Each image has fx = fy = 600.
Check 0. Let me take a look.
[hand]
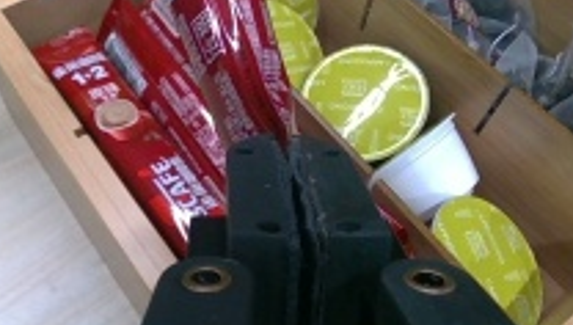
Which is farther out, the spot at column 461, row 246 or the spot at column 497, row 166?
The spot at column 497, row 166
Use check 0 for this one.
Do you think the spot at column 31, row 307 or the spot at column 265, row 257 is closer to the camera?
The spot at column 265, row 257
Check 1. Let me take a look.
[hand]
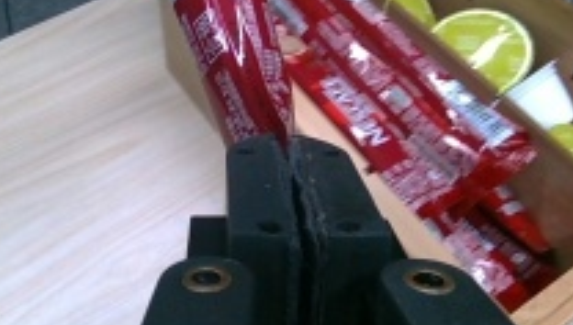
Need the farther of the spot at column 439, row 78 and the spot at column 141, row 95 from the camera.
The spot at column 141, row 95
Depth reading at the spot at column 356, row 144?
9.3 inches
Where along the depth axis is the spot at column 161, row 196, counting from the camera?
11.8 inches
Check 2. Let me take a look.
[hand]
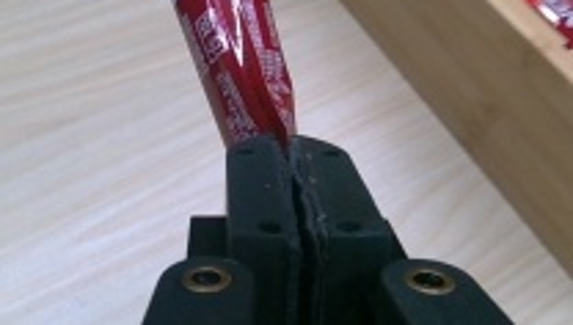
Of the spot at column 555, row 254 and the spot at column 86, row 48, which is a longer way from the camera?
The spot at column 86, row 48
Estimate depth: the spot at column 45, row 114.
11.3 inches
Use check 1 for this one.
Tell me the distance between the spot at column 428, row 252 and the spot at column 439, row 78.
3.3 inches
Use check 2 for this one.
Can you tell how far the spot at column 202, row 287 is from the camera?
2.8 inches
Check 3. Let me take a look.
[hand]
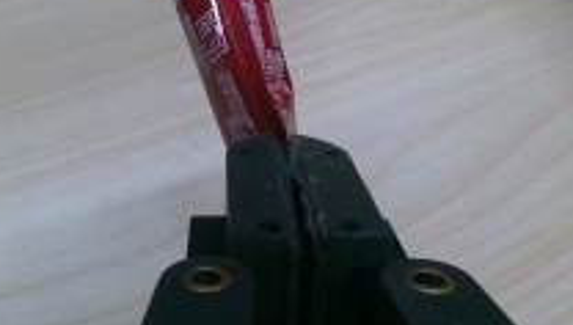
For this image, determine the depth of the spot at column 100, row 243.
7.3 inches
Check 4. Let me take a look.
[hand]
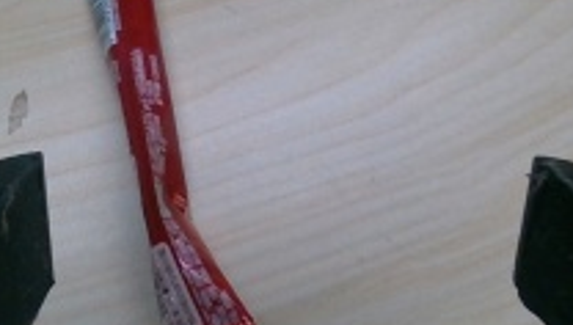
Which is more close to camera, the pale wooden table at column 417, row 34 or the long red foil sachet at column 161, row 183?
The long red foil sachet
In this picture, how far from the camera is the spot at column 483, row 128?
8.3 inches
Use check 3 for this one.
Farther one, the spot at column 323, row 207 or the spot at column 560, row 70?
The spot at column 560, row 70
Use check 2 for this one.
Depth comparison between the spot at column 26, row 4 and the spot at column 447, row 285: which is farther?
The spot at column 26, row 4
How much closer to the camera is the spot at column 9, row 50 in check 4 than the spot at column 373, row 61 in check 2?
4.4 inches
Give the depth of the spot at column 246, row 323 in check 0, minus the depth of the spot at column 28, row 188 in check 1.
-9.2 inches
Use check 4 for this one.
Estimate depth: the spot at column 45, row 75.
8.0 inches
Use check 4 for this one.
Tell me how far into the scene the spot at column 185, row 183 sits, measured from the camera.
7.5 inches
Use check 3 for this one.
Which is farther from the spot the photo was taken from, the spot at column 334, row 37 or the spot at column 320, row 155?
The spot at column 334, row 37
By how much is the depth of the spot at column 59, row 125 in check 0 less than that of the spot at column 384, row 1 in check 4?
1.3 inches
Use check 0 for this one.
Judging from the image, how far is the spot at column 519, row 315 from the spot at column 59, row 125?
6.9 inches
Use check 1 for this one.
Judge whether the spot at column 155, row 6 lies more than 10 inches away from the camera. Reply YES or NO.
YES
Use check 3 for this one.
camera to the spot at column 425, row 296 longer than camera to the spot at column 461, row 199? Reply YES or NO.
NO
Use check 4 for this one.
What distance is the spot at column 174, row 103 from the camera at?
8.0 inches
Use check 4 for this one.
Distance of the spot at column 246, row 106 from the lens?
8.1 inches
